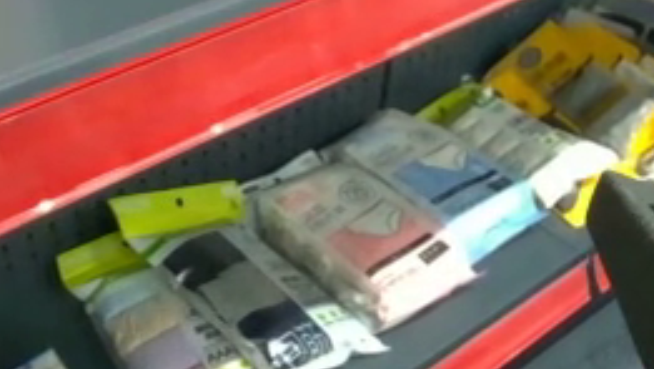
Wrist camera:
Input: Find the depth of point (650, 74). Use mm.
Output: 968
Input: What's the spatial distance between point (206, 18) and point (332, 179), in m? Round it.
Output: 0.51
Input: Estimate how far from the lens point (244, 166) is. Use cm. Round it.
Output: 84
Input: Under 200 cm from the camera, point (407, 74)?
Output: yes
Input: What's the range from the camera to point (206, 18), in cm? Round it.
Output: 33
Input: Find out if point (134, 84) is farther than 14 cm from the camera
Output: yes
